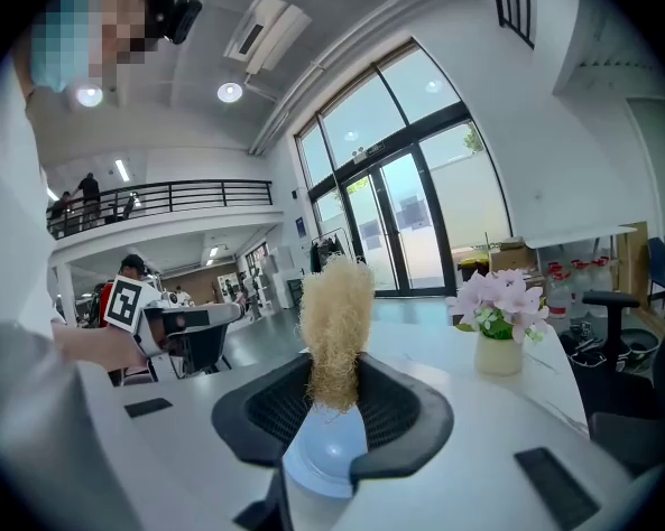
Operator: Roughly how much farther back than the spot at (200, 363) is the spot at (361, 187)?
Robot: approx. 283 cm
Operator: Roughly how much farther back than the spot at (330, 123) is the spot at (234, 196)?
Robot: approx. 74 cm
Operator: Roughly how much farther back than the spot at (385, 282) is the spot at (307, 164)?
Robot: approx. 76 cm
Operator: Next, the distance between the spot at (330, 123) and the spot at (234, 196).
Robot: approx. 289 cm
Operator: I need the actual distance from the spot at (361, 187) to the spot at (385, 282), not the on-screen one.
Robot: approx. 185 cm
Operator: What is the depth value of the spot at (380, 219)?
Robot: approx. 288 cm
Operator: Work out how far the spot at (200, 363) is from the spot at (307, 164).
Robot: approx. 455 cm
